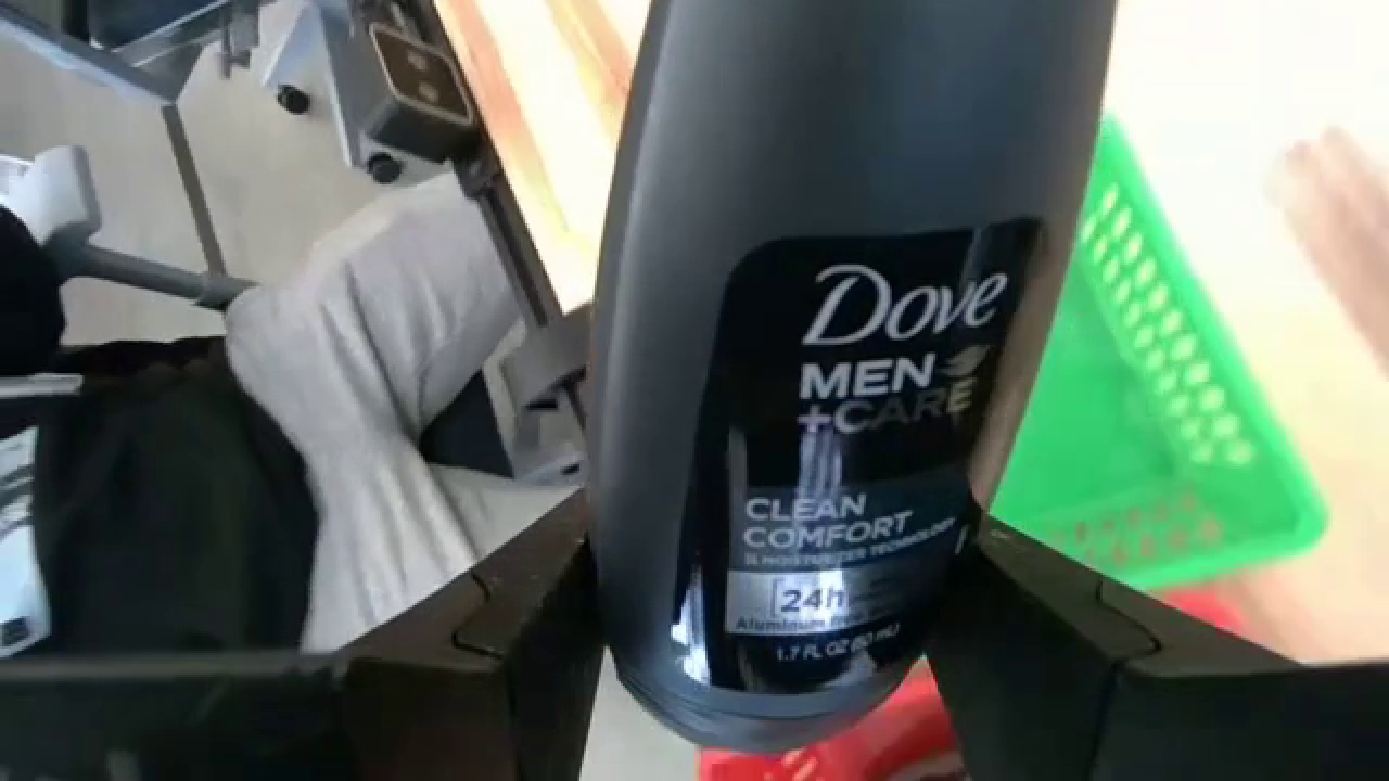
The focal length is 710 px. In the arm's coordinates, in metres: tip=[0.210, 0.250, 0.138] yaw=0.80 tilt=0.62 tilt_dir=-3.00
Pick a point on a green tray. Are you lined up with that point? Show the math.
Green tray: pixel (1173, 413)
Where the gripper would land if lowered vertically: (764, 513)
Error right in the image ≈ 0.063 m
Error up in the image ≈ 0.014 m
Image right, in the arm's axes = (cos(yaw), sin(yaw)) = (cos(0.80), sin(0.80)) = (0.697, 0.717)
Image up, in the arm's axes = (-sin(yaw), cos(yaw)) = (-0.717, 0.697)
Move = error right × image right + error up × image up = 0.063 × (0.697, 0.717) + 0.014 × (-0.717, 0.697) = (0.034, 0.055) m
New position = tip + move = (0.210, 0.250) + (0.034, 0.055) = (0.244, 0.305) m
Length of the move = √(0.034² + 0.055²) = 0.065 m
Lined up (within 0.02 m)? 0.065 ≥ 0.02, so no
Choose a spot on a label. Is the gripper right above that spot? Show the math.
Label: pixel (869, 437)
Where the gripper would land if lowered vertically: (764, 513)
Error right in the image ≈ 0.026 m
Error up in the image ≈ 0.014 m
Image right, in the arm's axes = (cos(yaw), sin(yaw)) = (cos(0.80), sin(0.80)) = (0.697, 0.717)
Image up, in the arm's axes = (-sin(yaw), cos(yaw)) = (-0.717, 0.697)
Move = error right × image right + error up × image up = 0.026 × (0.697, 0.717) + 0.014 × (-0.717, 0.697) = (0.008, 0.028) m
New position = tip + move = (0.210, 0.250) + (0.008, 0.028) = (0.218, 0.278) m
Length of the move = √(0.008² + 0.028²) = 0.029 m
Lined up (within 0.02 m)? 0.029 ≥ 0.02, so no
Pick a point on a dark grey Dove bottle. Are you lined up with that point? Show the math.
Dark grey Dove bottle: pixel (836, 326)
Where the gripper would land if lowered vertically: (764, 513)
Error right in the image ≈ 0.024 m
Error up in the image ≈ 0.024 m
Image right, in the arm's axes = (cos(yaw), sin(yaw)) = (cos(0.80), sin(0.80)) = (0.697, 0.717)
Image up, in the arm's axes = (-sin(yaw), cos(yaw)) = (-0.717, 0.697)
Move = error right × image right + error up × image up = 0.024 × (0.697, 0.717) + 0.024 × (-0.717, 0.697) = (0.000, 0.034) m
New position = tip + move = (0.210, 0.250) + (0.000, 0.034) = (0.210, 0.284) m
Length of the move = √(0.000² + 0.034²) = 0.034 m
Lined up (within 0.02 m)? 0.034 ≥ 0.02, so no
